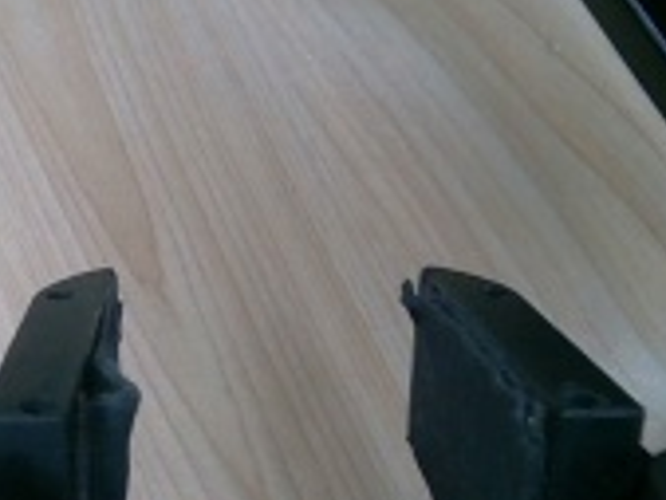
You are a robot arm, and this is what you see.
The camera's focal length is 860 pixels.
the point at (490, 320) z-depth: 92 millimeters
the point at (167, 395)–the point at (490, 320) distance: 110 millimeters
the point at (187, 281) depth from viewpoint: 194 millimeters
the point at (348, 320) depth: 195 millimeters
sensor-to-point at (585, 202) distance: 210 millimeters
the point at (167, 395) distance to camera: 186 millimeters
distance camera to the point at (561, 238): 207 millimeters
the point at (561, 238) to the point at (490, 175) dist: 21 millimeters
